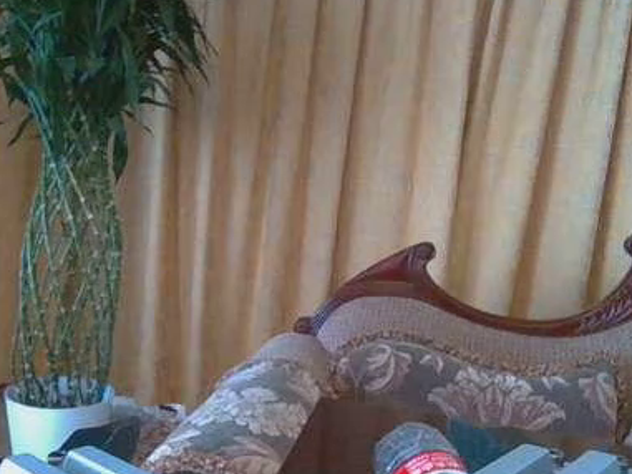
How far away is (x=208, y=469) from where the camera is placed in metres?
1.004

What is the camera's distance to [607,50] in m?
2.262

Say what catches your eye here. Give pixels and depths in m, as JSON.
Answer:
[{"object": "bottle", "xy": [418, 456], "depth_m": 0.470}]

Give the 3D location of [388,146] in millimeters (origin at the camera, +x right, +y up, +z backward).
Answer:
(259, 324, -2412)

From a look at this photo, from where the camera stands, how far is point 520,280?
2371 mm

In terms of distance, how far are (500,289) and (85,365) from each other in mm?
1442

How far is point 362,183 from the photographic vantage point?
7.998ft

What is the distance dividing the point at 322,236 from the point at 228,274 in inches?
15.83

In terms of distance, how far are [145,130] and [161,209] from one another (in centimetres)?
30.9

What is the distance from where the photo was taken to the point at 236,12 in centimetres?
244.5

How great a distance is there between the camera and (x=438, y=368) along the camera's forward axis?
1622mm

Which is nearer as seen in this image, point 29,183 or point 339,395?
point 339,395

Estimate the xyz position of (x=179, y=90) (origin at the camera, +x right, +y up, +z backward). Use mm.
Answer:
(-522, 560, -2500)

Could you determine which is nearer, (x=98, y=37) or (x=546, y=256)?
(x=98, y=37)

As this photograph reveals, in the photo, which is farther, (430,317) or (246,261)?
(246,261)

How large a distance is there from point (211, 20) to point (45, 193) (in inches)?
39.06

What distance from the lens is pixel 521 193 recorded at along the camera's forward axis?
2338 millimetres

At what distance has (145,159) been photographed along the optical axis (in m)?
2.524
